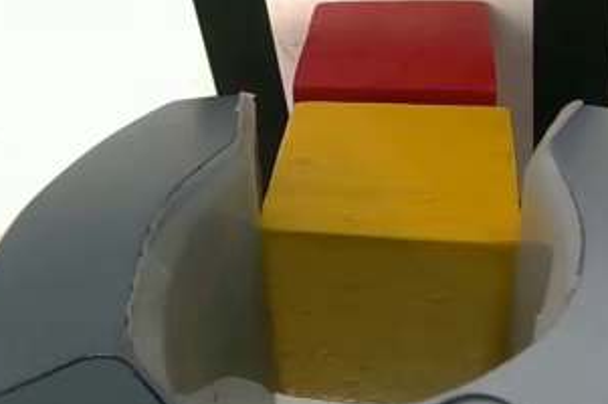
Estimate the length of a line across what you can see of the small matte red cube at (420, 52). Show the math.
True span ≈ 3.9 cm
Edges: (301, 52), (493, 52)
Apparent span = 493 - 301 = 192 px
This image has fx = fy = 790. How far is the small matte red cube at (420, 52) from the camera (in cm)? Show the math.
Depth = focal length × true span / apparent span = 790 × 3.9 / 192 = 16.0 cm
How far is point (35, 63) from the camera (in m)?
0.214
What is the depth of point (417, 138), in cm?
13.0
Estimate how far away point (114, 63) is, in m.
0.209
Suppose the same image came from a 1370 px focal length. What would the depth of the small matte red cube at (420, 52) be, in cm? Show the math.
Depth = focal length × true span / apparent span = 1370 × 3.9 / 192 = 27.8 cm
